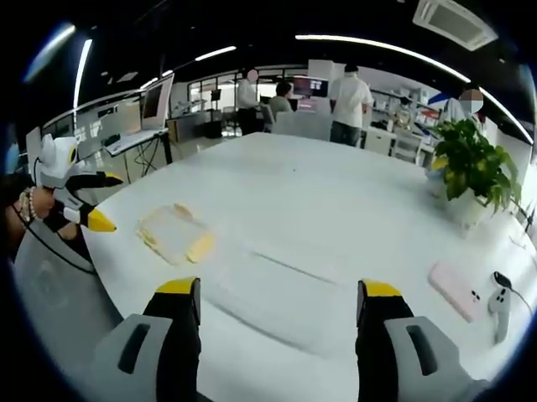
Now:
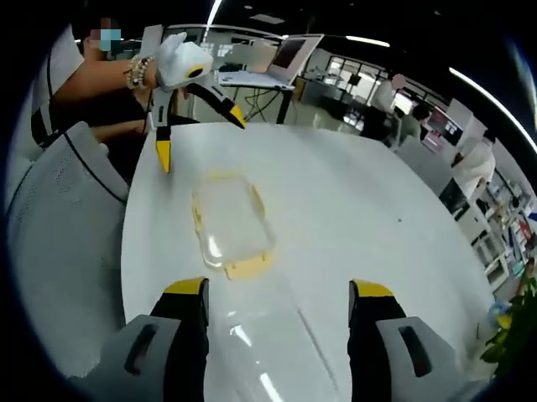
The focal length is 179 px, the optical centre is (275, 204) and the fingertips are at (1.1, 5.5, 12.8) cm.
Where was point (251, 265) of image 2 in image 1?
[202, 245]
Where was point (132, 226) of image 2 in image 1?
[110, 280]
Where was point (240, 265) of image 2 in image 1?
[195, 249]
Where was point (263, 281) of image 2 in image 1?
[217, 250]
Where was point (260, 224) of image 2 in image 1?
[193, 223]
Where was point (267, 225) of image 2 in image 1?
[198, 221]
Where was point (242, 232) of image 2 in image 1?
[184, 233]
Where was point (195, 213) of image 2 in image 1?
[148, 241]
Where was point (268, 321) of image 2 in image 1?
[237, 269]
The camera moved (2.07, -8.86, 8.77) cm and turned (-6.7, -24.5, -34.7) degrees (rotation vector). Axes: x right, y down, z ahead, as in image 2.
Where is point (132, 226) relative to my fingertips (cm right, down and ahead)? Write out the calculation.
Match in image 1: (110, 280)
Lens distortion: too large to triangulate
Depth ≈ 21.1 cm
Right of the camera ≈ -22.4 cm
Down from the camera ≈ 3.5 cm
Offset = (right, down, depth) - fingertips = (-22.4, 3.5, 21.1) - (1.1, 5.5, 12.8) = (-23.5, -2.0, 8.3) cm
Between the fingers? no
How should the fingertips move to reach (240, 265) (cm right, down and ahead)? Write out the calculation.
Match in image 1: (195, 249)
Lens distortion: too large to triangulate
Depth ≈ 21.4 cm
Right of the camera ≈ -4.4 cm
Down from the camera ≈ 7.9 cm
Offset = (right, down, depth) - fingertips = (-4.4, 7.9, 21.4) - (1.1, 5.5, 12.8) = (-5.5, 2.4, 8.6) cm
Between the fingers? no
